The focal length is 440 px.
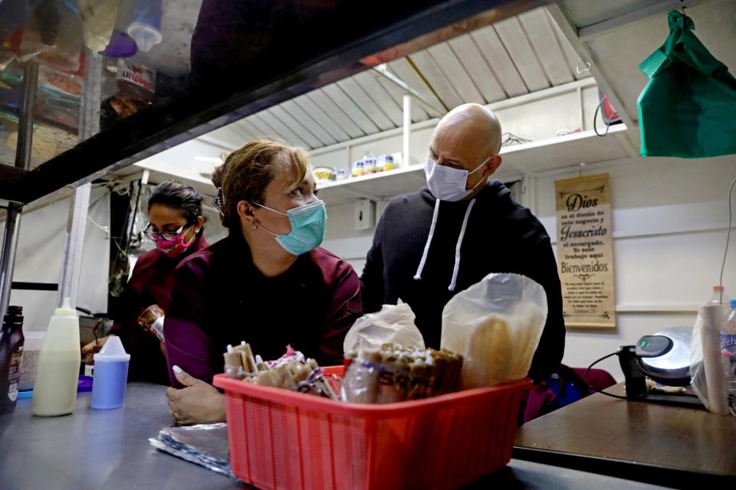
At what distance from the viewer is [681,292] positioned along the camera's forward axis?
2.30m

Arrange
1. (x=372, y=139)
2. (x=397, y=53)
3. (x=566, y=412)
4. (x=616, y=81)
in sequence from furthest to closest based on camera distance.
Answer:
1. (x=372, y=139)
2. (x=616, y=81)
3. (x=566, y=412)
4. (x=397, y=53)

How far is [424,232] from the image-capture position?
5.02 ft

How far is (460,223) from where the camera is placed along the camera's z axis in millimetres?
1484

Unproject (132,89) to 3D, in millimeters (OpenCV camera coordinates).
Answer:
(-333, -220, 626)

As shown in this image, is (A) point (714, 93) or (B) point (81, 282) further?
(B) point (81, 282)

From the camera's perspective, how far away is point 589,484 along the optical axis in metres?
0.64

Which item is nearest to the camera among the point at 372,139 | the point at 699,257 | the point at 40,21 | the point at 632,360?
the point at 40,21

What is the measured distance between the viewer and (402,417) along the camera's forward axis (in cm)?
46

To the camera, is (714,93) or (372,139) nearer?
(714,93)

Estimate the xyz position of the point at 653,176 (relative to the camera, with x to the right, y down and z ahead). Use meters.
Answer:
(1.57, -0.38, 2.44)

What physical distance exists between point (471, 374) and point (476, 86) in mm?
2700

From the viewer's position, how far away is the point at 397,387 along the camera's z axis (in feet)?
1.59

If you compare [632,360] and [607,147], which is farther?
[607,147]

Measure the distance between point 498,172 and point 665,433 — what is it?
2146 mm

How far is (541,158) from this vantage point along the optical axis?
2.51 m

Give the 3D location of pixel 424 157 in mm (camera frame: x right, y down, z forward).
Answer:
(423, -659, 3328)

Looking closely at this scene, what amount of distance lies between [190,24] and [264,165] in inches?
26.2

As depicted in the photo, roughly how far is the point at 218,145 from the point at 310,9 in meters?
3.92

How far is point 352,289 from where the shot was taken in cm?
121

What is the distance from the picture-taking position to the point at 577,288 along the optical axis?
2574mm

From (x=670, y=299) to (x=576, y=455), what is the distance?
203 centimetres

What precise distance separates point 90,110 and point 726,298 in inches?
106
